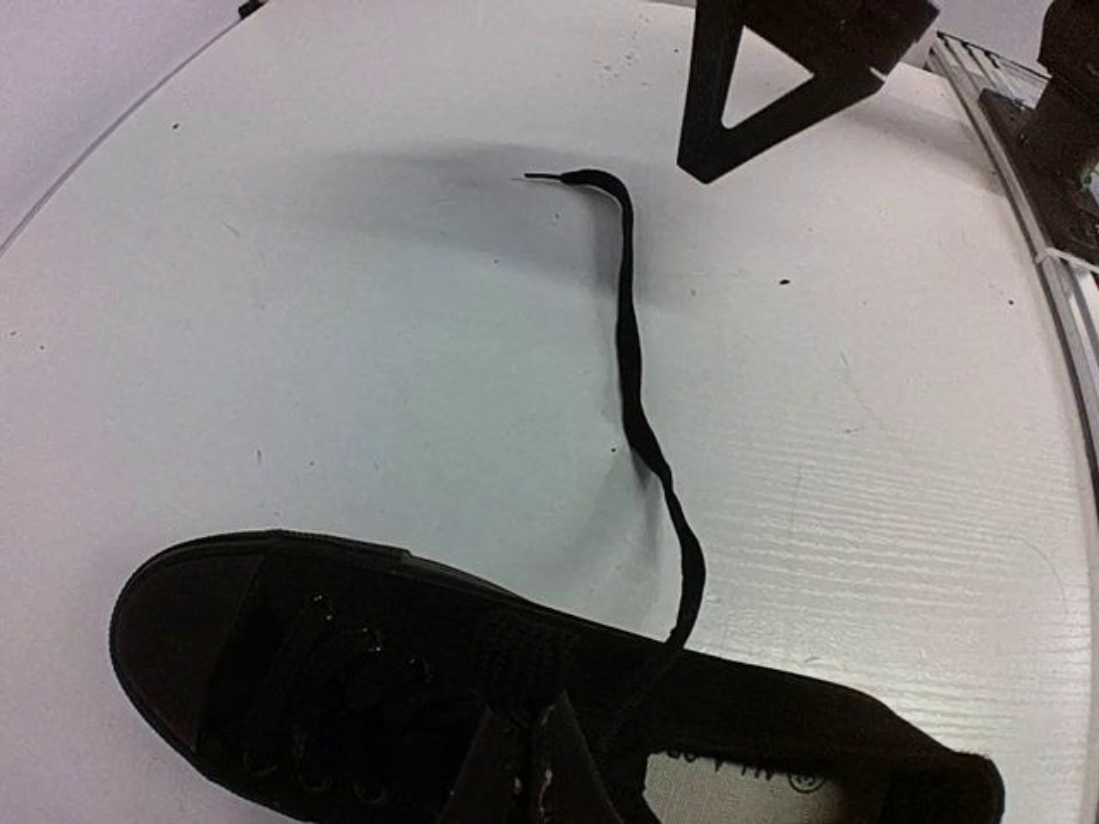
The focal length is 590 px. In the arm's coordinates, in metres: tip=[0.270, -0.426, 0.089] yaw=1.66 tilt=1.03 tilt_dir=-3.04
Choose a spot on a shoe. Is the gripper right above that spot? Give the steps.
Shoe: pixel (346, 672)
Spot straight below the gripper: (545, 717)
Error right in the image ≈ -0.049 m
Error up in the image ≈ 0.007 m
Image right, in the arm's axes = (cos(yaw), sin(yaw)) = (cos(1.66), sin(1.66)) = (-0.089, 0.996)
Image up, in the arm's axes = (-sin(yaw), cos(yaw)) = (-0.996, -0.089)
Move = error right × image right + error up × image up = -0.049 × (-0.089, 0.996) + 0.007 × (-0.996, -0.089) = (-0.003, -0.049) m
Goal = tip + move = (0.270, -0.426) + (-0.003, -0.049) = (0.267, -0.475) m
Distance to move = √((-0.003)² + (-0.049)²) = 0.049 m
Lined up (within 0.02 m)? 0.049 ≥ 0.02, so no
